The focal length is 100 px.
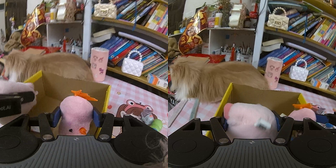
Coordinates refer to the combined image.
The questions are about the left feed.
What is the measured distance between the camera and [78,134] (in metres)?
0.108

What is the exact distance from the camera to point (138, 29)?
442 mm

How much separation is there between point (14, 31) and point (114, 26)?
4.088 ft

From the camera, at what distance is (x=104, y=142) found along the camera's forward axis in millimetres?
51

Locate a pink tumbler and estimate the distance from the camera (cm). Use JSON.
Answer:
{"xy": [99, 64], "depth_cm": 44.2}

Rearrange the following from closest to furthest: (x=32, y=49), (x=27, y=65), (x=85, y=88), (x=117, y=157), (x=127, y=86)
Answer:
(x=117, y=157) < (x=85, y=88) < (x=27, y=65) < (x=127, y=86) < (x=32, y=49)

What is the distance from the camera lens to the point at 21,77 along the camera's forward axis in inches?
15.92

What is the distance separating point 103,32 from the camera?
51.0cm

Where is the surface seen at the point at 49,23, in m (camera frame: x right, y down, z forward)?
(-0.282, -0.515, 0.656)

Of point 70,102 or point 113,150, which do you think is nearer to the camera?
point 113,150

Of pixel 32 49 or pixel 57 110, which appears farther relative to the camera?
pixel 32 49

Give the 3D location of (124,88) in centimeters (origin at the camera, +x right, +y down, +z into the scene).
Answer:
(20.3, 2.4, 45.9)

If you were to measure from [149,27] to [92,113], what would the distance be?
0.557m

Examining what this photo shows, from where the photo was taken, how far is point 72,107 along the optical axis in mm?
115

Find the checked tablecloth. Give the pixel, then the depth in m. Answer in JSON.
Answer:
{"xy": [131, 90], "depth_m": 0.455}

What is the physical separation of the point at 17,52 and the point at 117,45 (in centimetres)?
57.4

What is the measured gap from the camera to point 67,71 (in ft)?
1.374

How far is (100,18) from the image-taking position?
437 millimetres

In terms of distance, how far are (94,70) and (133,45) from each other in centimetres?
29.3
